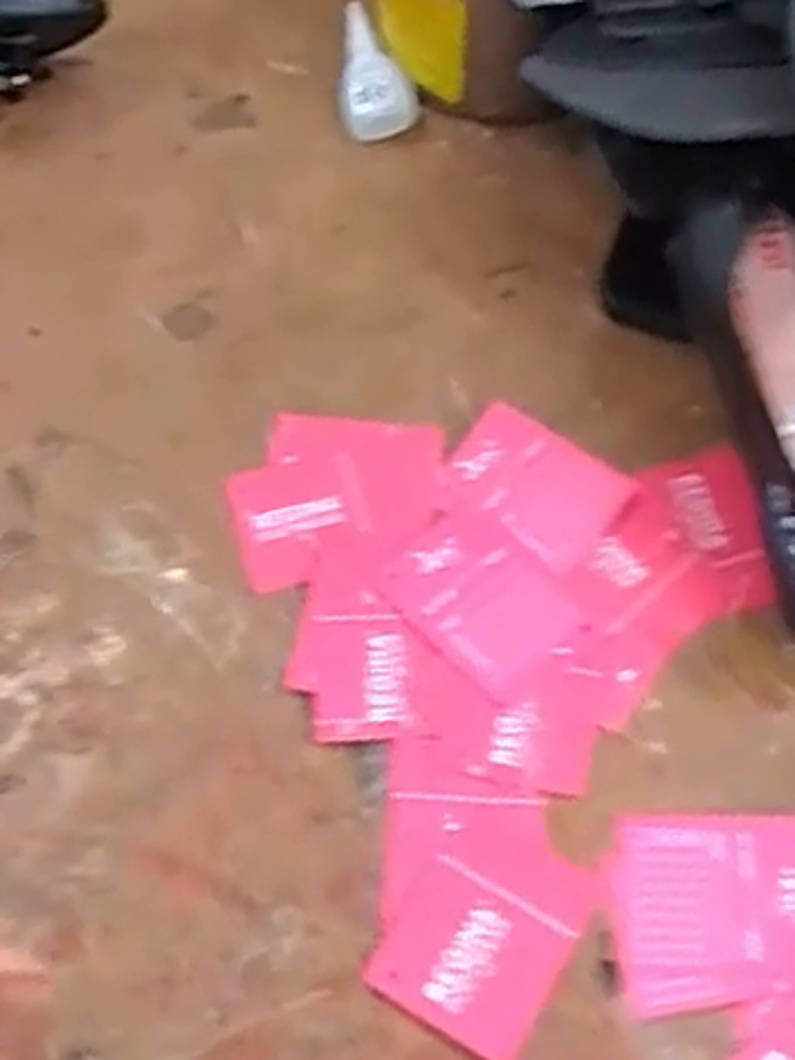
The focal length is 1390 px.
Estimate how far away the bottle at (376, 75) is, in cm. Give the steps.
Opposite edges: (345, 8), (418, 124)
Physical span: about 7.0 cm
Span in pixels = sqrt((418 - 345)^2 + (124 - 8)^2) = 137 px
Depth = focal length * physical span / span in pixels = 1390 * 7.0 / 137 = 71.0 cm
